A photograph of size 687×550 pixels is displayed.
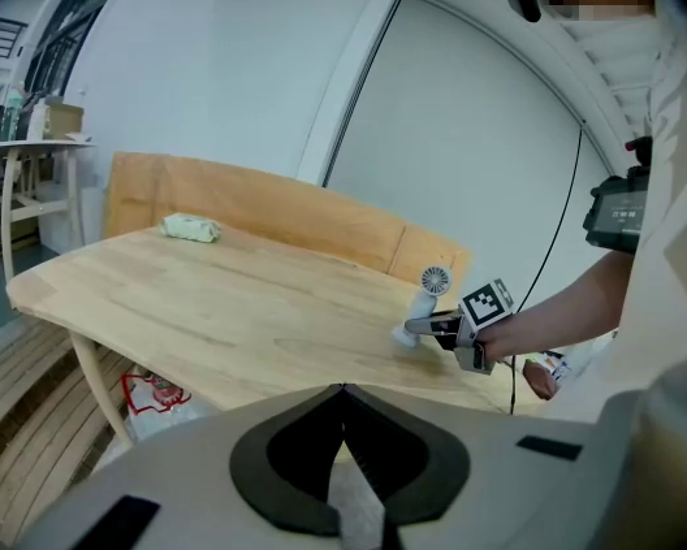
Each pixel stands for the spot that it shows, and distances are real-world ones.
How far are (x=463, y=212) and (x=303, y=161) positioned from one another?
93.1cm

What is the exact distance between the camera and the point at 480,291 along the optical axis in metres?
0.279

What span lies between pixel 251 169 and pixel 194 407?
0.871m

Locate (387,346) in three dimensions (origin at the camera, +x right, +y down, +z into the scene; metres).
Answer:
(0.086, 0.140, 0.365)

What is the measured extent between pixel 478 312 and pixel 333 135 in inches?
34.90

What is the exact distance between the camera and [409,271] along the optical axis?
94.7 cm

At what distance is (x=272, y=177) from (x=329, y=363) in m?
0.785

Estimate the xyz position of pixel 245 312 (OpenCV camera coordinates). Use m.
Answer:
(-0.171, 0.064, 0.315)

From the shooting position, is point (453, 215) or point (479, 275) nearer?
point (453, 215)

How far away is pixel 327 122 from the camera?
2.418ft

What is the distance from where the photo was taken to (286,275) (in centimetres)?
52.5

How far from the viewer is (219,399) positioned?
0.163m

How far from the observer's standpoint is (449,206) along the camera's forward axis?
1.039 metres

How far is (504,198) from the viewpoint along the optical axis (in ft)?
3.387

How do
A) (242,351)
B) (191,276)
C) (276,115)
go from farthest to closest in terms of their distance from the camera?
(276,115)
(191,276)
(242,351)

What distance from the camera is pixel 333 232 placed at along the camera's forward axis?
0.854 m

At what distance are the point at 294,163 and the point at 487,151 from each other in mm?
1120

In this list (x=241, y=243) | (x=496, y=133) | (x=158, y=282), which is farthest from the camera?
(x=496, y=133)

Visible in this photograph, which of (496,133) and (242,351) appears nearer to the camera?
(242,351)

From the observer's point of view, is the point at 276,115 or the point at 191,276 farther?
the point at 276,115

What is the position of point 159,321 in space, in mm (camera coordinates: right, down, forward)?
(-266, 64, 215)

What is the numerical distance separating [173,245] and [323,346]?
1.678ft

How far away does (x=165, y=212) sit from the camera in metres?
0.748
